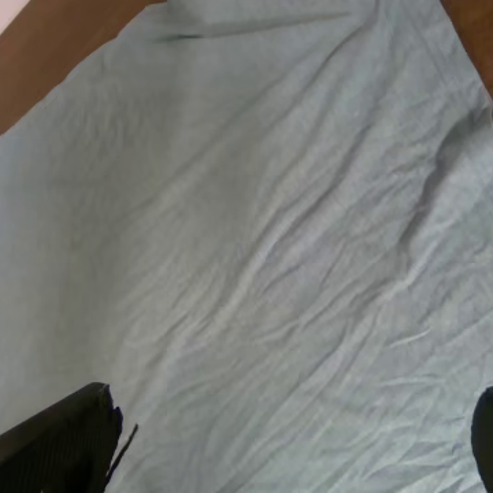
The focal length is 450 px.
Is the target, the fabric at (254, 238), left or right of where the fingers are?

Left, I think.

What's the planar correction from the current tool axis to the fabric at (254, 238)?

It's 3.5 cm to the left and 7.5 cm down in the gripper's frame.

